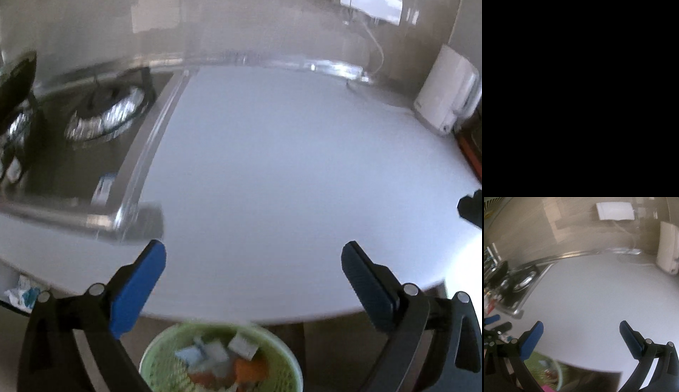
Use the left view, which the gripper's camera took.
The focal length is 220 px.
For point (377, 26) and the gas stove at (93, 124), which is farther from the camera? Answer in a sentence.
It's point (377, 26).

what's the real distance point (98, 231) to the gas stove at (93, 124)
Tell me briefly.
Approximately 8.2 in.

Measure the straight-line distance from point (331, 347) to point (356, 207). Tell me briefly.
Roughly 20.3 in.

Along the viewing direction, how far away is point (260, 259)? Tell me briefly.
8.8 in.

Camera-to-point (356, 207) range? Answer in a sentence.
The depth is 10.5 in.

